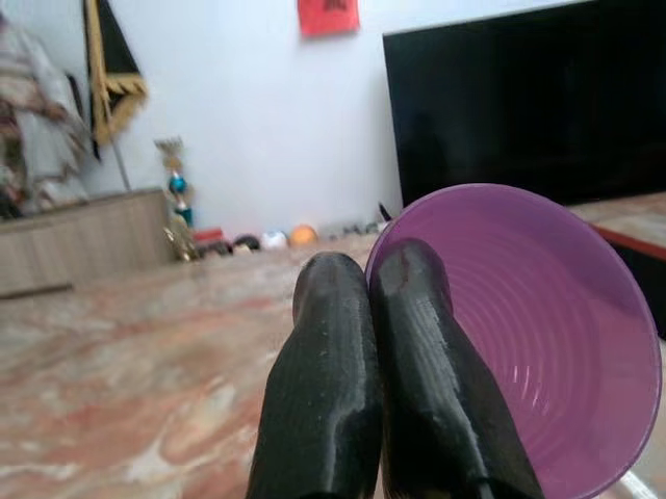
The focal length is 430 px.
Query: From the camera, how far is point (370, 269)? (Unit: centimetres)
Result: 10.2 cm
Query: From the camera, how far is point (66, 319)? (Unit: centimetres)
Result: 70.9 cm
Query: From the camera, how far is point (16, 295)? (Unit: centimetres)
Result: 102.5 cm
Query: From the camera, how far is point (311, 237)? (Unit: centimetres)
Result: 144.4 cm
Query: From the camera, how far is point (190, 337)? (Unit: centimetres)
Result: 54.1 cm
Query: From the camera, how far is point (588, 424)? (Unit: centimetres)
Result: 10.4 cm
